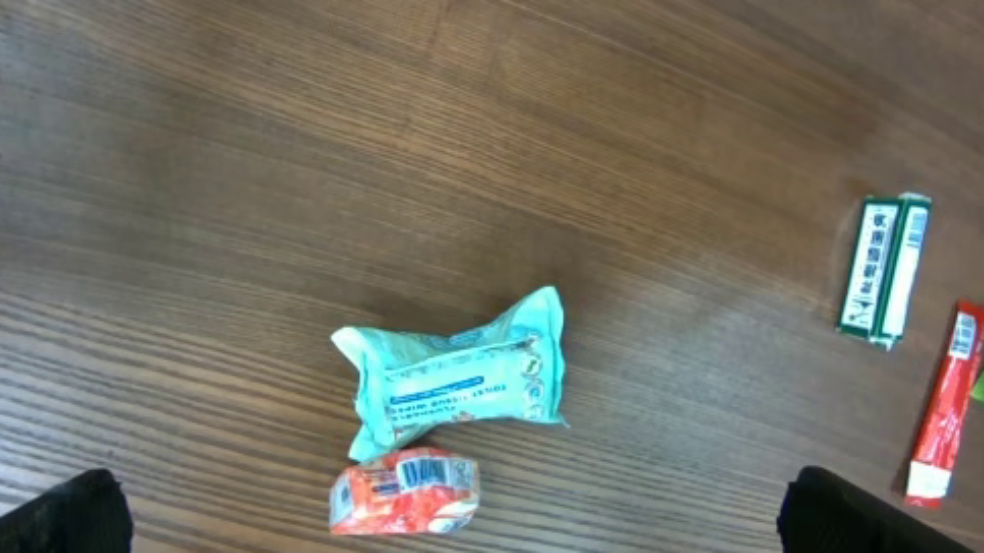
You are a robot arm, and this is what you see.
Prompt: how wide the orange packet at (407, 495) is?
Response: About 41 millimetres

Prompt: I'd like to know the distance between the teal packet at (458, 373) and the orange packet at (407, 495).
Response: About 66 millimetres

Prompt: What's the span of the orange packet at (407, 495) along its longest direction?
Response: About 75 millimetres

